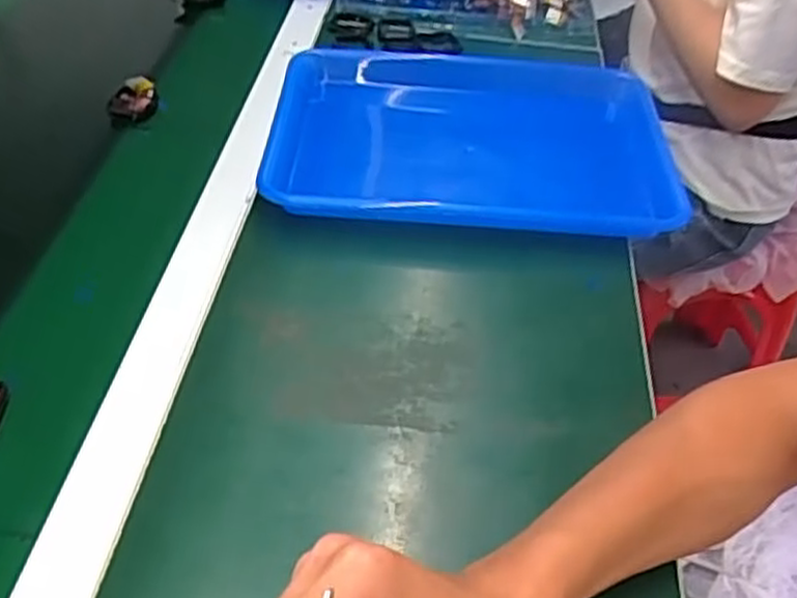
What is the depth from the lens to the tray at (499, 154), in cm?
70.1
